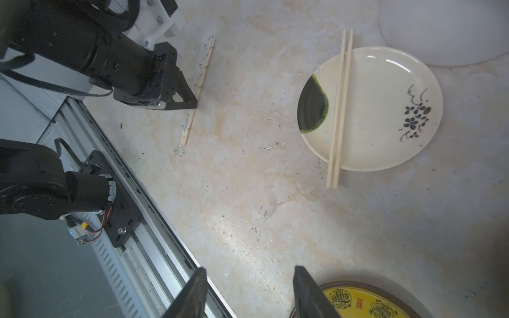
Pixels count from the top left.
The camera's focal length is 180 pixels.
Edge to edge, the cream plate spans 14.9 cm.
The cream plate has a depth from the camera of 21.8 cm.
